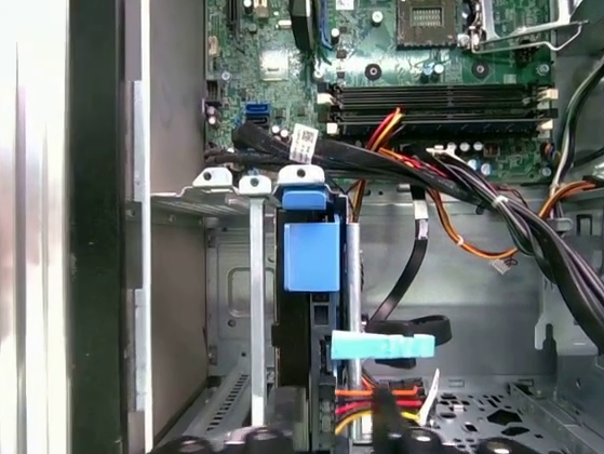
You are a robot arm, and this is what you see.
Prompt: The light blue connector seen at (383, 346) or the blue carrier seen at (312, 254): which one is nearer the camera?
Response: light blue connector

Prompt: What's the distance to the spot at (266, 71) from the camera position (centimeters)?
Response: 30.8

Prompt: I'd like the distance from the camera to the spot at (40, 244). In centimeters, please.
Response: 33.2

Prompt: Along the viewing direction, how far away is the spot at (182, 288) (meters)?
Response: 0.262

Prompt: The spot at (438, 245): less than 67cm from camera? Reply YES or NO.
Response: YES.

